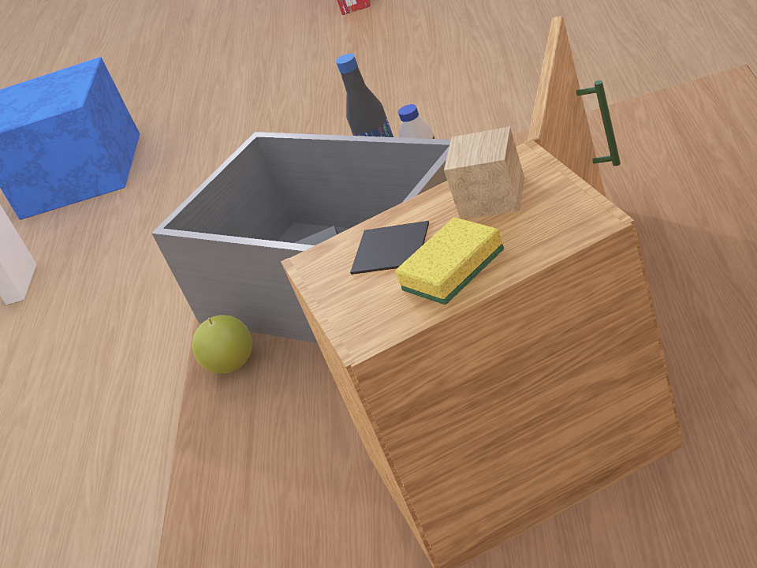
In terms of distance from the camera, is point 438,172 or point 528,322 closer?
point 528,322

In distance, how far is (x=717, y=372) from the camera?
4.270 ft

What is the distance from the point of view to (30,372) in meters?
2.931

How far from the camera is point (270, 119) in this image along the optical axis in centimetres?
366.5

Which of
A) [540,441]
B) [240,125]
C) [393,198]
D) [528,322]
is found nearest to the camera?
[528,322]

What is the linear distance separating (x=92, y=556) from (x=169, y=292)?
888mm

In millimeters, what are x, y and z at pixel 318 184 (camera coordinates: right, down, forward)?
(-92, -153, 1756)

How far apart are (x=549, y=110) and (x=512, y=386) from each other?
1.188 feet

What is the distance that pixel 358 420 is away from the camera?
48.57 inches

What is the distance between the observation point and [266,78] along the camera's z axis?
12.894 feet

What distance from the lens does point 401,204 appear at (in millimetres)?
1214

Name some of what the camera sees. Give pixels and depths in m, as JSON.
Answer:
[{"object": "block", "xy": [484, 173], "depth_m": 1.115}, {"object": "sponge", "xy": [449, 260], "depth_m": 1.061}]

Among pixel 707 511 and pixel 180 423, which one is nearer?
pixel 707 511

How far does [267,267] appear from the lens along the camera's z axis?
5.002ft

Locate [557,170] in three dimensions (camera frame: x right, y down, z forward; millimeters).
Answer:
(185, -117, 1171)

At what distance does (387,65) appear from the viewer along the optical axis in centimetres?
370.6

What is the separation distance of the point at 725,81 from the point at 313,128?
6.216 feet

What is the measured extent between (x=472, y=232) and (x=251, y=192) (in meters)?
0.741
